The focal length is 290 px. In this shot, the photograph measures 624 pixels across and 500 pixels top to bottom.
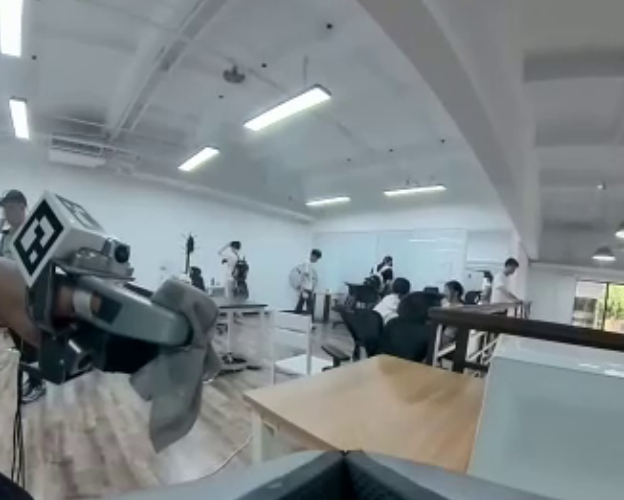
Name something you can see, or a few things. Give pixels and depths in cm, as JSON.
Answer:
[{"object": "microwave", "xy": [601, 430], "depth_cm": 25.8}, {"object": "cloth", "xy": [177, 364], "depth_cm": 23.3}]

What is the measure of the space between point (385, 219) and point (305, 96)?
406.4 cm

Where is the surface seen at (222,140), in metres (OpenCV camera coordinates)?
(-1.801, -2.220, 5.847)

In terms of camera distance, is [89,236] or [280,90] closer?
[89,236]

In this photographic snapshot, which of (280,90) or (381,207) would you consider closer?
(280,90)

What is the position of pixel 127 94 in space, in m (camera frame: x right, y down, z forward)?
(-2.695, -2.325, 3.844)

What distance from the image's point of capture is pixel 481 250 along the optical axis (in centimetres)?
535.8

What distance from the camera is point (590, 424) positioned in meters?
0.27

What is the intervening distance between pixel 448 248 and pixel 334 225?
2721mm

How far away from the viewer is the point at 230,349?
3742 mm

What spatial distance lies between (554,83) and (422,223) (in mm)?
3725

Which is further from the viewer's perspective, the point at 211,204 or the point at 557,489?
the point at 211,204

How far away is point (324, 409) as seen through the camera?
72.8cm

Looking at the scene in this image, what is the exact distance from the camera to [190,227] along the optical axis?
6421mm

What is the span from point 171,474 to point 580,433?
1.85 meters

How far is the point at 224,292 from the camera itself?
6117 mm

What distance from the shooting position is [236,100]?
4410 millimetres

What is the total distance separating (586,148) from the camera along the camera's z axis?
3.49 meters
